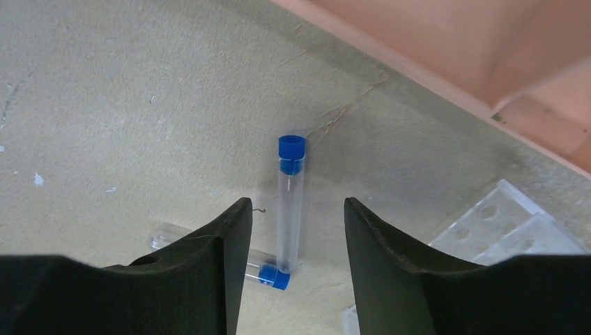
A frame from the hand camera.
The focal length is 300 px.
For the log: distance between the blue cap located at 292,142 and the peach plastic divided organiser located at 497,52 in millimeters?
90
Length of the blue cap located at 292,142 in millimeters?
20
Edge to edge, how wide is the blue cap located at 292,142 in millimeters?
12
Which of the blue cap located at 292,142 and the peach plastic divided organiser is at the front, depth-wise?
peach plastic divided organiser
